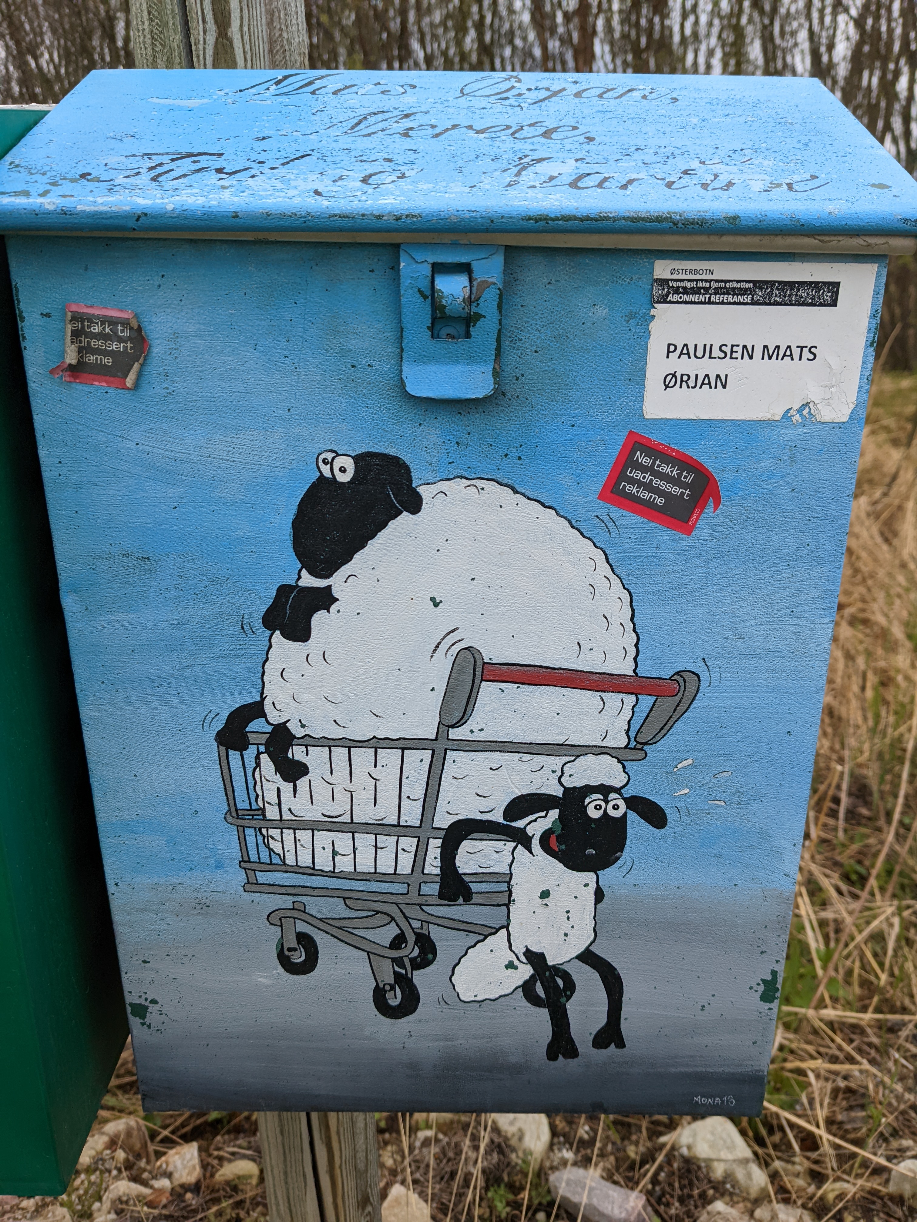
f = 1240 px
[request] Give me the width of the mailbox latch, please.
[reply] roughly 0.046m
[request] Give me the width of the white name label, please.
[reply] roughly 0.104m
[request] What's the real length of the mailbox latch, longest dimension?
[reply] roughly 0.071m
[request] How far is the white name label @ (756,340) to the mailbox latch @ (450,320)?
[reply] roughly 0.146m
